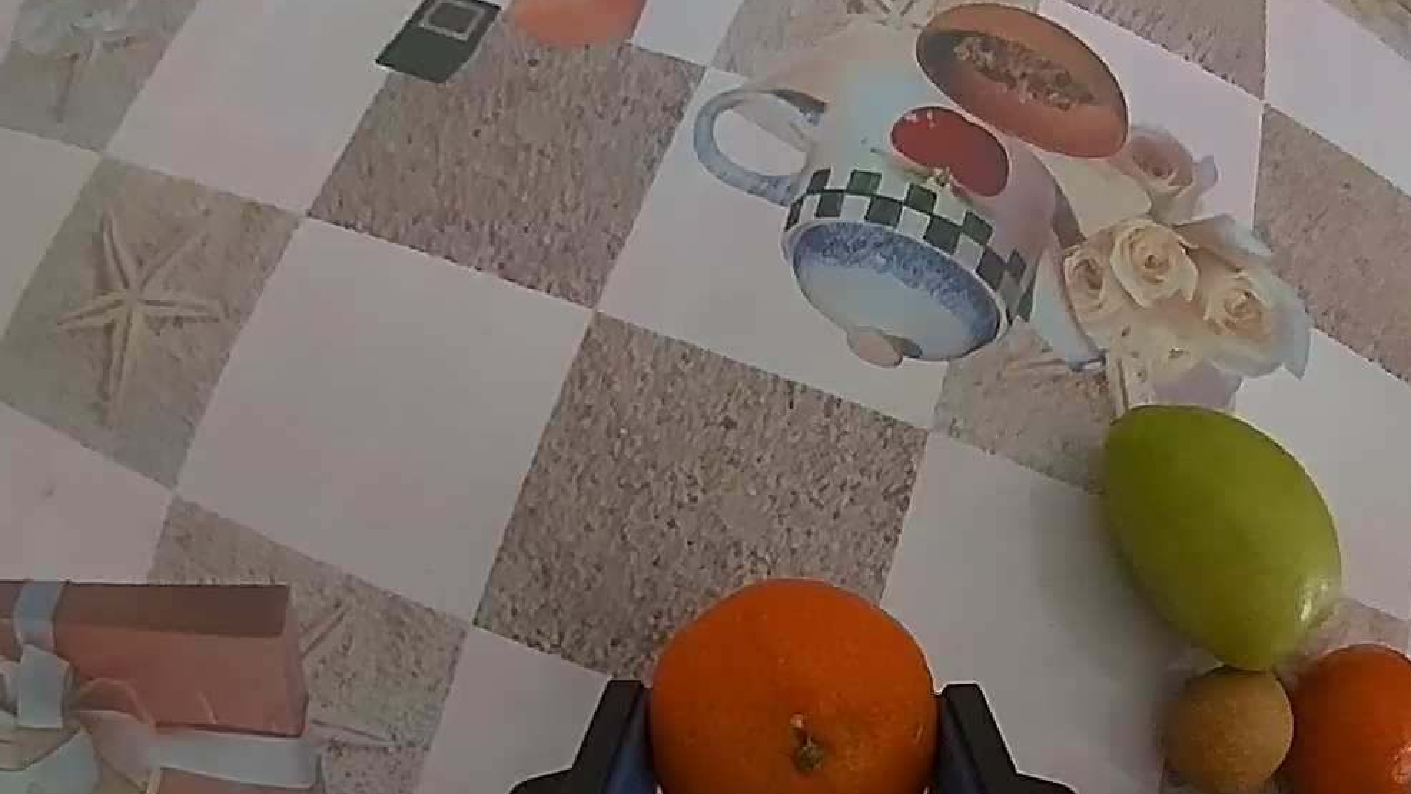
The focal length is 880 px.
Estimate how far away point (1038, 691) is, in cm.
15.5
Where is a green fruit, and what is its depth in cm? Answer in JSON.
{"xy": [1224, 527], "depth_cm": 13.4}
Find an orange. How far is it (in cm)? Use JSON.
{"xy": [794, 694], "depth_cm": 9.9}
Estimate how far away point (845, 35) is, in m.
0.180
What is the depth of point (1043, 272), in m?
0.173
